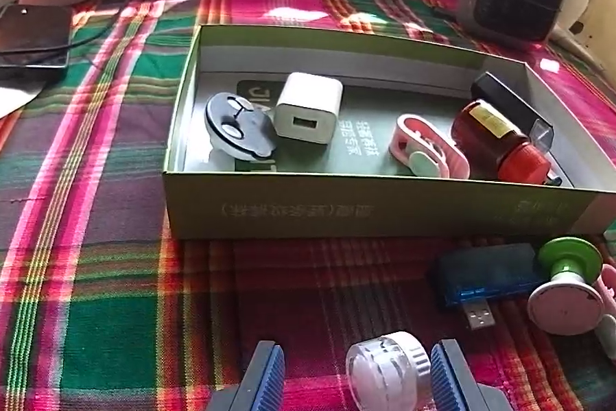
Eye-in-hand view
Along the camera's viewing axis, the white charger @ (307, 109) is 8.1 inches out.
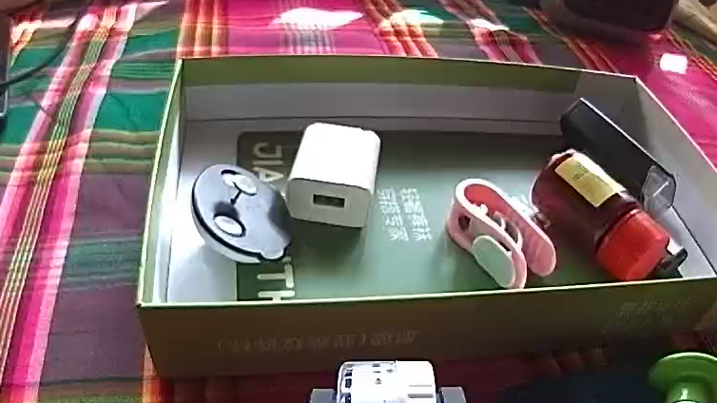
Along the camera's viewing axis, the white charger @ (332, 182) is 8.5 inches out.
